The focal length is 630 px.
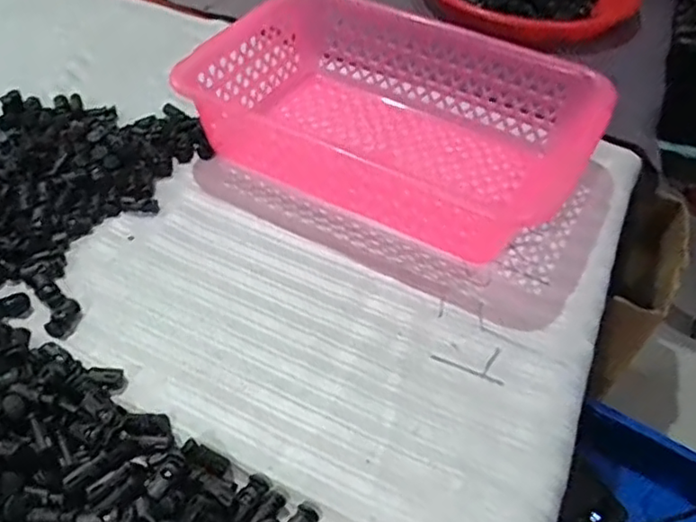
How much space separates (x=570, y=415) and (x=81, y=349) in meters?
0.30

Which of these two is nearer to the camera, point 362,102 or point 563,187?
point 563,187

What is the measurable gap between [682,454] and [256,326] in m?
0.45

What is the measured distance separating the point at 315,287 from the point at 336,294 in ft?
0.05

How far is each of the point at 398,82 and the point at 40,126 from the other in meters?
0.31

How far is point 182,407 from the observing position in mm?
363

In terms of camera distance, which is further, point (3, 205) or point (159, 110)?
point (159, 110)

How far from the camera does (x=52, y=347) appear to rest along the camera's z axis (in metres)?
0.37

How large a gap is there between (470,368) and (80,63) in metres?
0.46

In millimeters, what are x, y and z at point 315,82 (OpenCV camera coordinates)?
(-31, -164, 587)

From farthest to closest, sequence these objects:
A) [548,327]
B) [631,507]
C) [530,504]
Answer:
[631,507] → [548,327] → [530,504]

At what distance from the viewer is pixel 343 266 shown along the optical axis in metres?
0.45

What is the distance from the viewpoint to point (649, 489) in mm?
630

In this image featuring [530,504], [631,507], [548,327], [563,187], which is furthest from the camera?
[631,507]

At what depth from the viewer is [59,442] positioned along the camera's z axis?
0.33 metres

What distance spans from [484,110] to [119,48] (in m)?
0.35

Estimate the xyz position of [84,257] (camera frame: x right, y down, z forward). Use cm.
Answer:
(-18.5, -0.3, 43.5)

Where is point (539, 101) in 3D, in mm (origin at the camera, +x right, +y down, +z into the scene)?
(149, -125, 507)

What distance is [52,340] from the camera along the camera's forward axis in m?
0.38

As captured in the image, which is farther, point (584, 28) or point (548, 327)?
point (584, 28)

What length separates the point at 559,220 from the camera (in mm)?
483

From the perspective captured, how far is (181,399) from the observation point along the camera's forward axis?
1.202ft

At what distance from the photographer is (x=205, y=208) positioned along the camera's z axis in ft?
1.57
